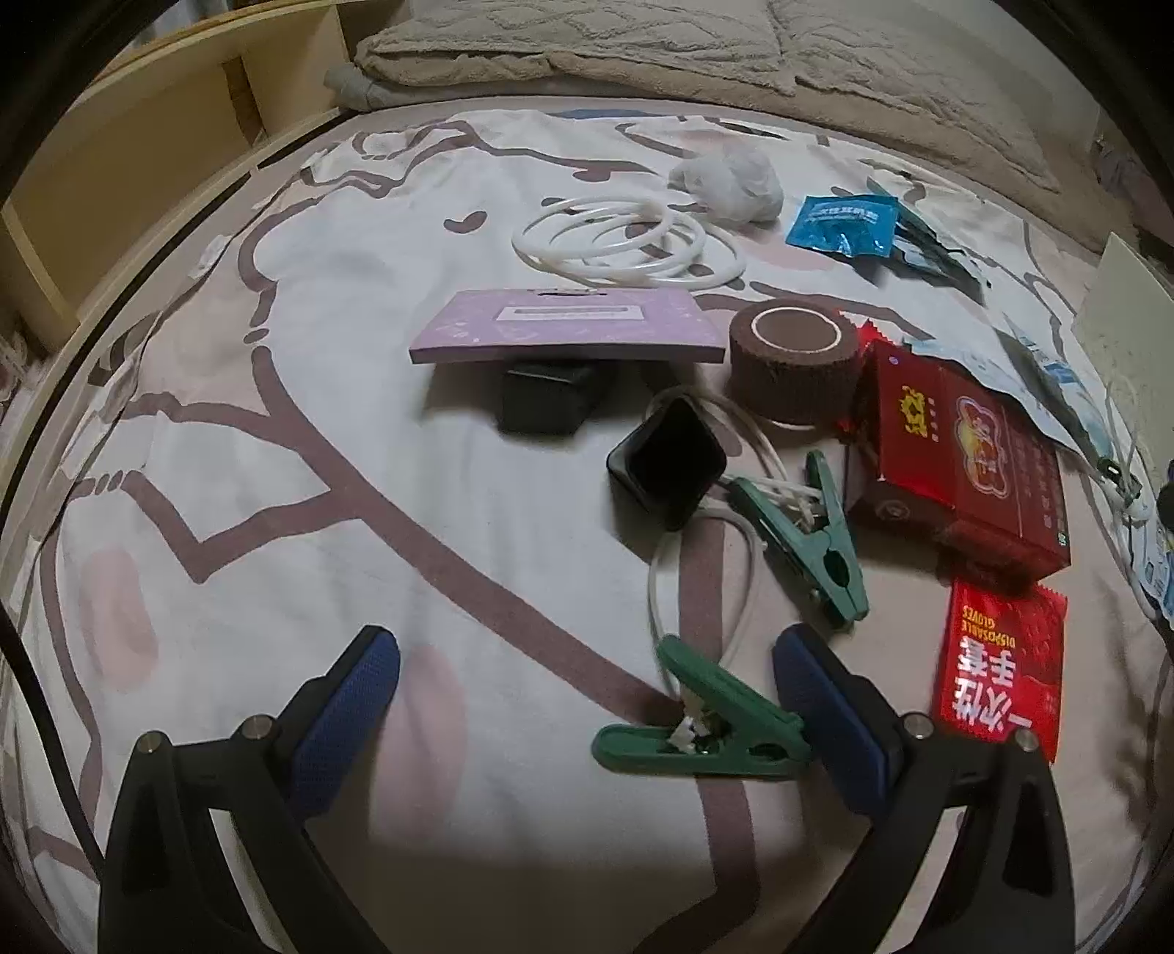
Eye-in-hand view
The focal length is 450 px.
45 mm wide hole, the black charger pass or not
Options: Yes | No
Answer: Yes
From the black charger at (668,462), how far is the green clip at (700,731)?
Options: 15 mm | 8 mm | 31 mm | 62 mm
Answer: 62 mm
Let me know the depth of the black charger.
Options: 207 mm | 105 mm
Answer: 105 mm
